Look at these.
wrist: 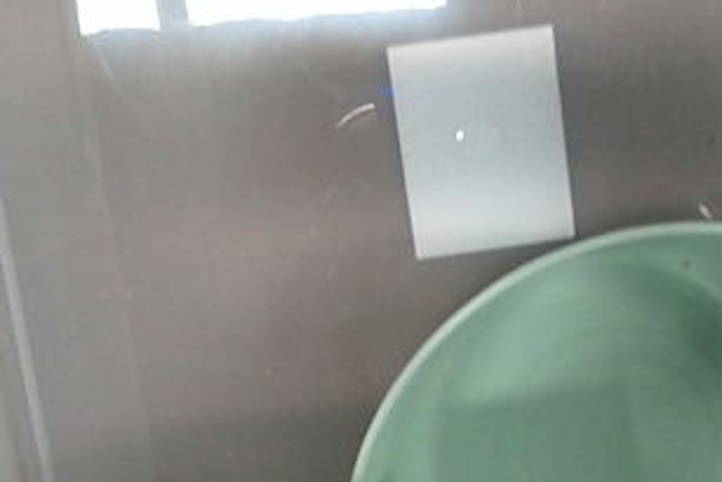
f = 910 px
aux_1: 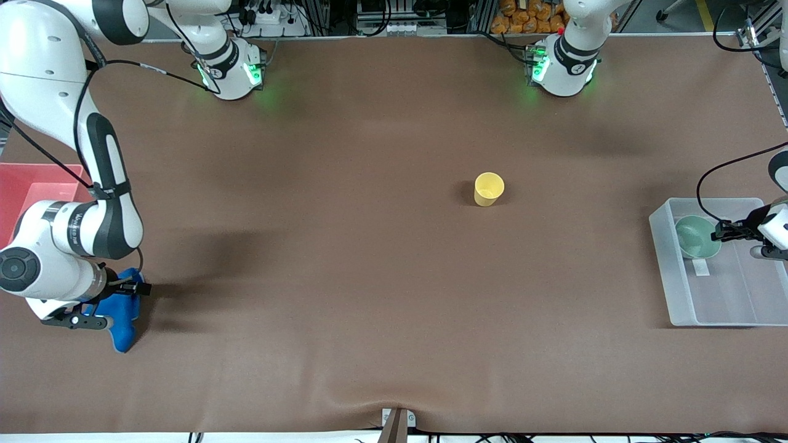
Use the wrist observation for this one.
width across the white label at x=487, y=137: 3.5 cm.
